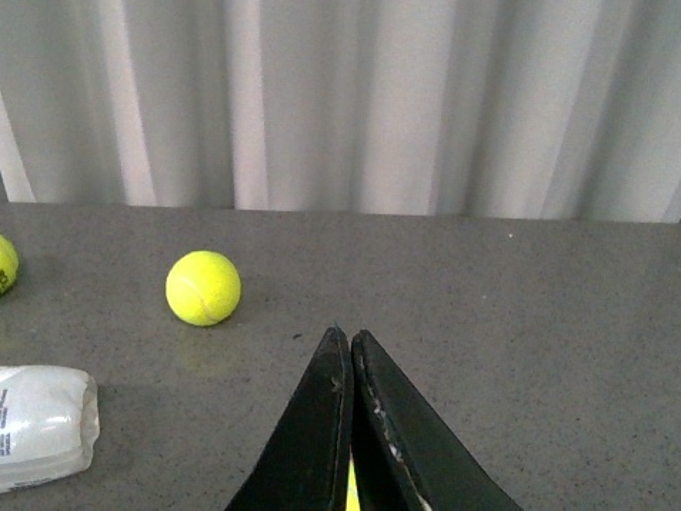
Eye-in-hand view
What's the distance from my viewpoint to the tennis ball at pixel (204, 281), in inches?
20.0in or so.
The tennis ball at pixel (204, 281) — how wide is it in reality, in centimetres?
It measures about 6.8cm.
